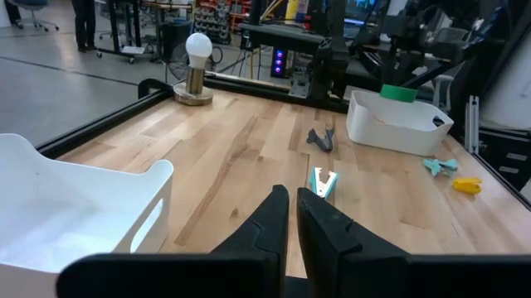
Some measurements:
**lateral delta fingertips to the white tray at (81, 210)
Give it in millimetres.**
left: 233 millimeters

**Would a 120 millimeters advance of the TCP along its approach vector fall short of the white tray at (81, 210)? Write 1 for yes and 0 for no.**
1

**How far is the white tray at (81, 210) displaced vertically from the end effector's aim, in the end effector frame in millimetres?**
down: 119 millimeters

